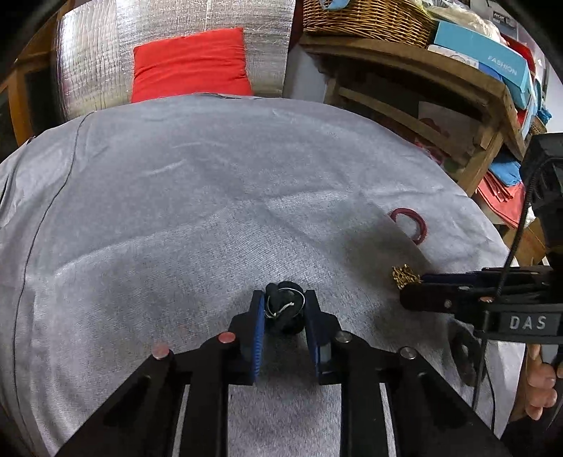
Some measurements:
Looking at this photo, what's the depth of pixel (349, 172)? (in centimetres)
25.9 cm

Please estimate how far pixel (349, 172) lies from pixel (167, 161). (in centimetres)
23.8 cm

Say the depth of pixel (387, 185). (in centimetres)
25.4 cm

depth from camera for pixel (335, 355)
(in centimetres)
7.3 cm

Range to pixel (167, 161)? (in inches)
9.6 in

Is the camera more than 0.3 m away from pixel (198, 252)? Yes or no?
no

